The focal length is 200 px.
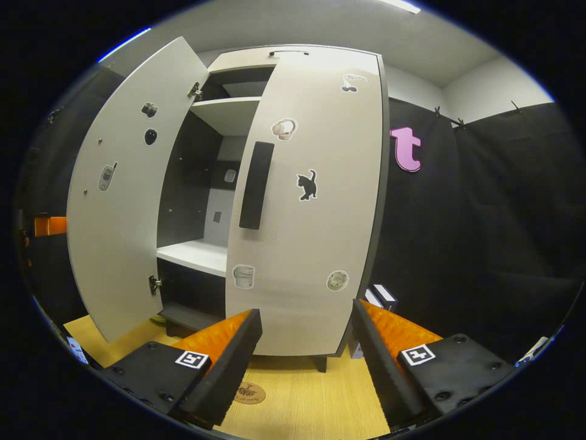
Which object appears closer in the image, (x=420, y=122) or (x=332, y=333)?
(x=332, y=333)

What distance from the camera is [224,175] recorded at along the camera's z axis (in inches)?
27.81

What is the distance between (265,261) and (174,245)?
1.115ft

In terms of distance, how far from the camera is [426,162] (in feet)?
2.585

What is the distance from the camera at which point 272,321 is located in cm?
37.3

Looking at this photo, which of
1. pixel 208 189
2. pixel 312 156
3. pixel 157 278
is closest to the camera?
pixel 312 156

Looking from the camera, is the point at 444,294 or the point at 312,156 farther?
the point at 444,294

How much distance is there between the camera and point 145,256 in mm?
364

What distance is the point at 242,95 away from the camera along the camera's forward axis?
23.56 inches

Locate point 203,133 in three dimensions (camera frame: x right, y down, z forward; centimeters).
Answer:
(-30.8, -33.5, 55.4)

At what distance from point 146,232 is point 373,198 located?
0.516 m

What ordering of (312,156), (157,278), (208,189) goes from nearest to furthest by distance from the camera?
(312,156)
(157,278)
(208,189)

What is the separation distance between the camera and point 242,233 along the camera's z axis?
0.367 m

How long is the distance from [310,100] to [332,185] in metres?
0.229

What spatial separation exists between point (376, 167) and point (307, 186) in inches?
5.91

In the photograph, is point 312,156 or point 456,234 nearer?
point 312,156

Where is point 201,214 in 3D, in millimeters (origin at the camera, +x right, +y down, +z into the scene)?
(-347, -24, 681)

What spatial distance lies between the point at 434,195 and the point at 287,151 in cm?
83.5

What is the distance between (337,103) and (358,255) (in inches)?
14.75

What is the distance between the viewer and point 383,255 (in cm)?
82.1

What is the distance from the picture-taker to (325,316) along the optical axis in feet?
1.212

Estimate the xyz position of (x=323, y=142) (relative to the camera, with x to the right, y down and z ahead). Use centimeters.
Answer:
(5.8, -17.4, 35.5)

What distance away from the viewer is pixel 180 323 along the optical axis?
0.404 m
